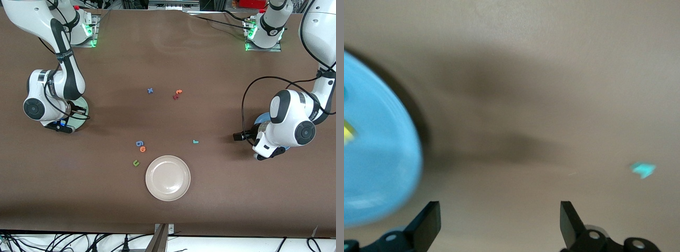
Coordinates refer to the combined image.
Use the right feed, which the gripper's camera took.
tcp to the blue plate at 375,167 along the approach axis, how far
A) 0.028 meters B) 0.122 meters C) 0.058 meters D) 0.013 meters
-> C)
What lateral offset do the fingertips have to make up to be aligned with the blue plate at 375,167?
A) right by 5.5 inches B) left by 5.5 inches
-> B)
